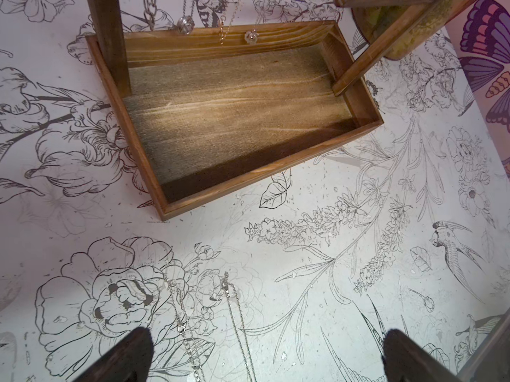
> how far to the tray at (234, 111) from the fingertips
About 237 mm
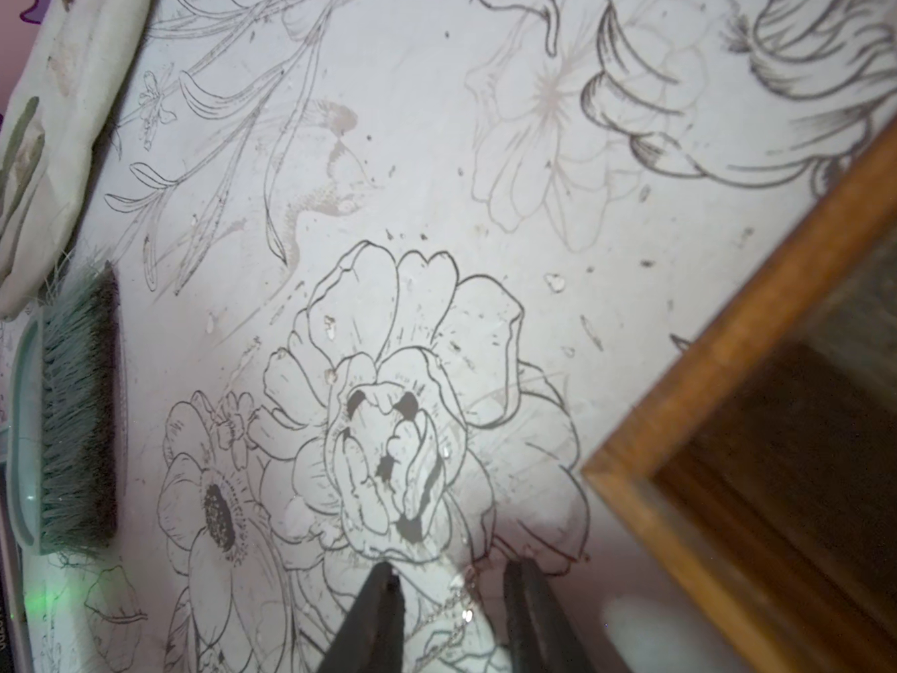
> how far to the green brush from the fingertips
About 236 mm
